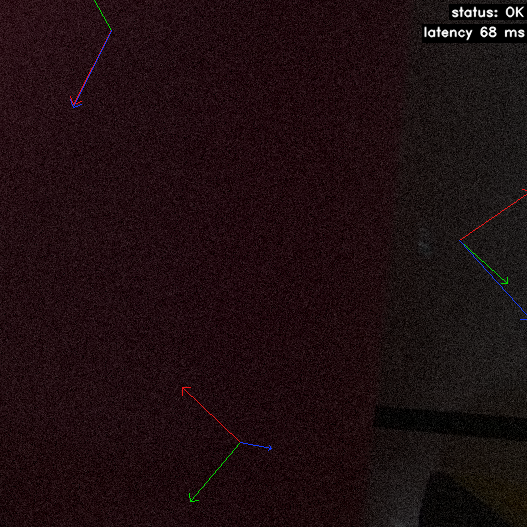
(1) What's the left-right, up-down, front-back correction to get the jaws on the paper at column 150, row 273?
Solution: 0.6 cm to the left, 4.2 cm up and 0.1 cm back.
